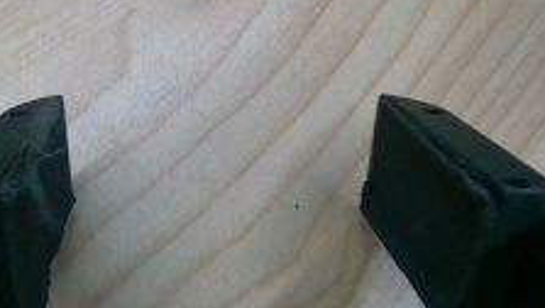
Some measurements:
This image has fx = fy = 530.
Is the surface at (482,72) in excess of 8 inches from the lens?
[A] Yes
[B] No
B
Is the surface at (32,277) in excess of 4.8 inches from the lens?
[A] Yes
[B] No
B
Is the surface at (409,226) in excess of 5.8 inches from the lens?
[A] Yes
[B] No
B
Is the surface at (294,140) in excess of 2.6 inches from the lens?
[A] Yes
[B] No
A
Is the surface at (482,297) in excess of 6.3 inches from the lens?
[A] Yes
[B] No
B
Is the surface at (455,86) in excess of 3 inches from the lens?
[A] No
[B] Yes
B
